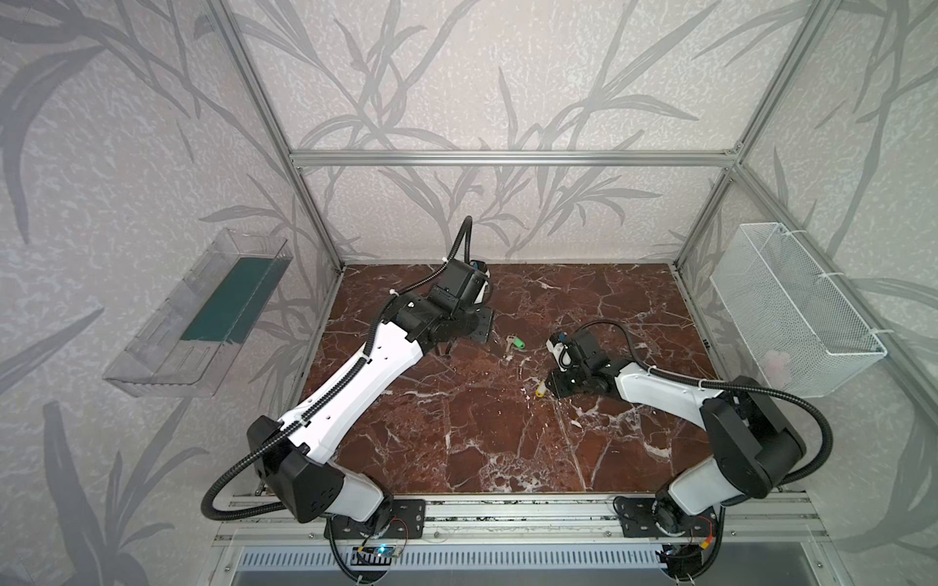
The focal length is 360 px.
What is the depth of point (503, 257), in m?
1.269
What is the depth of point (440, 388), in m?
0.947
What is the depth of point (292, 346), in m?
1.021
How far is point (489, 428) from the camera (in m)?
0.885
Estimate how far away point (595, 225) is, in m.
1.177
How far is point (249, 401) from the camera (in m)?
0.840
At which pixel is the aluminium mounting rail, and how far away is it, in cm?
(399, 516), 76.0 cm
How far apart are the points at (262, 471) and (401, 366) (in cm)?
21.1
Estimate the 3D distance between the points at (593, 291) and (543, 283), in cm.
16.2
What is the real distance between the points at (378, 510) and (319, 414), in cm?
33.8
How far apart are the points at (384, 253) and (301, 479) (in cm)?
94.7
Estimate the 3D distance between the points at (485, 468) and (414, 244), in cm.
73.6
